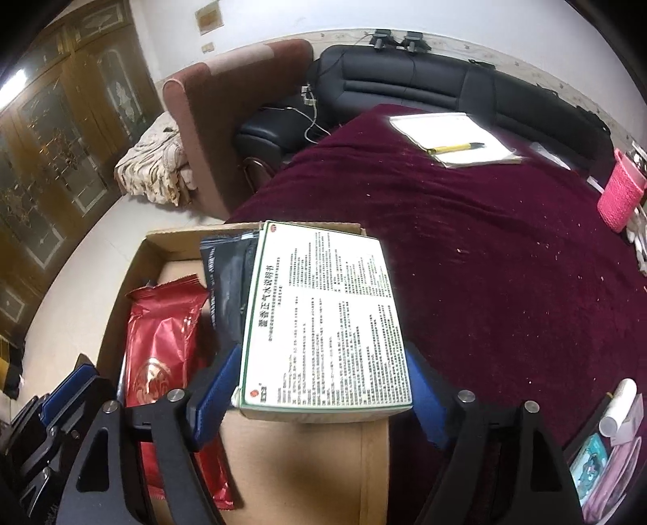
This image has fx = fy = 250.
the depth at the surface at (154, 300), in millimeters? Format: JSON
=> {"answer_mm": 164}
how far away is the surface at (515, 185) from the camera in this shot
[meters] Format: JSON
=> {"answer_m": 0.260}
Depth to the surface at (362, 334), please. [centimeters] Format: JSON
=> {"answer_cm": 10.5}
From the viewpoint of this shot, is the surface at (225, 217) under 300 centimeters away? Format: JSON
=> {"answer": true}
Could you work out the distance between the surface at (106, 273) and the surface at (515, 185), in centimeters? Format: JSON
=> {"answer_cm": 221.2}
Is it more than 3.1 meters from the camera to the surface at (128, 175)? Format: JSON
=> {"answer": false}
